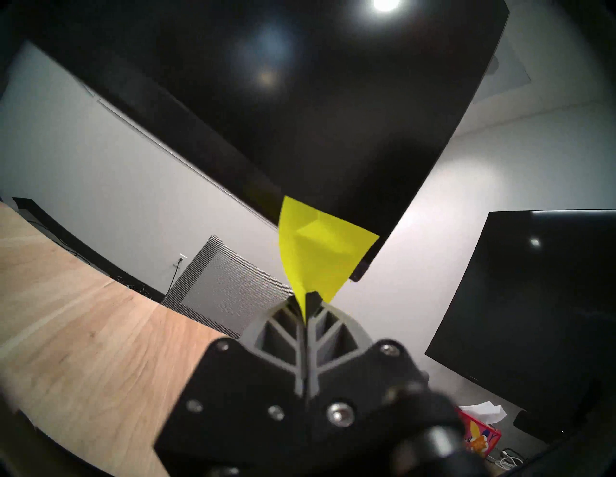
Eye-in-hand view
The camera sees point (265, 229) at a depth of two thousand three hundred fifty-three millimetres.
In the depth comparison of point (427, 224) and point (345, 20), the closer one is point (345, 20).
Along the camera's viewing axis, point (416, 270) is one thousand seven hundred fifty-eight millimetres out.
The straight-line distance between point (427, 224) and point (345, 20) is two thousand one hundred twelve millimetres.
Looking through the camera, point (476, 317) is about one thousand seventy-three millimetres away.
